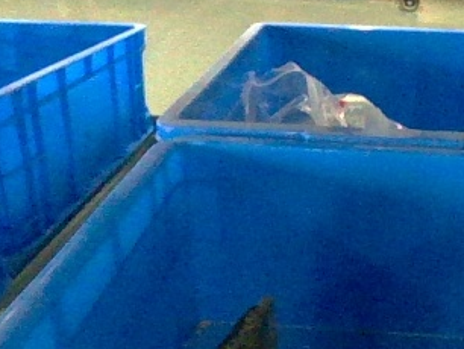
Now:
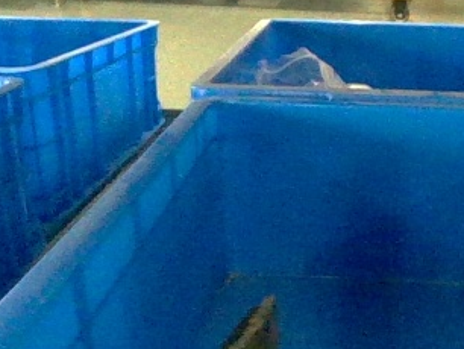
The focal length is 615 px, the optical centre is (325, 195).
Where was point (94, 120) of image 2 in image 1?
[70, 139]
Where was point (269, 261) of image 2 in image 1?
[242, 310]
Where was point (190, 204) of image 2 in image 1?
[143, 268]
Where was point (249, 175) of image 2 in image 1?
[219, 221]
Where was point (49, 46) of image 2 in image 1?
[33, 49]
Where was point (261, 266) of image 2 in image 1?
[234, 315]
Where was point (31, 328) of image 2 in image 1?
out of view
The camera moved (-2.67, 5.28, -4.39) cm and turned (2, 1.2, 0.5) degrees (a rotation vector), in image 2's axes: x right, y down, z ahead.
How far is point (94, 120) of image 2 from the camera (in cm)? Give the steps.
Match in image 1: (70, 139)
Lens distortion: small
With the camera's turn undone = (70, 139) rotated by (-2, -1.2, -0.5) degrees = (55, 162)
Parallax in y = 162 − 120 = 42 px
Pixels from centre = 162 − 195 = -33 px
Depth = (focal length × move down − pixels from centre × move ahead) / parallax = (615 × 5.28 − (-33) × (-4.39)) / 42 = (3247.2 − 144.87) / 42 = 3102.33 / 42 = 73.9 cm
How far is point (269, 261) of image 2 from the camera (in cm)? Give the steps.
Match in image 1: (242, 310)
Lens distortion: small
With the camera's turn undone = (242, 310) rotated by (-2, -1.2, -0.5) degrees = (229, 334)
Parallax in y = 334 − 261 = 73 px
Pixels from centre = 334 − 195 = 139 px
Depth = (focal length × move down − pixels from centre × move ahead) / parallax = (615 × 5.28 − 139 × (-4.39)) / 73 = (3247.2 − (-610.21)) / 73 = 3857.41 / 73 = 52.8 cm
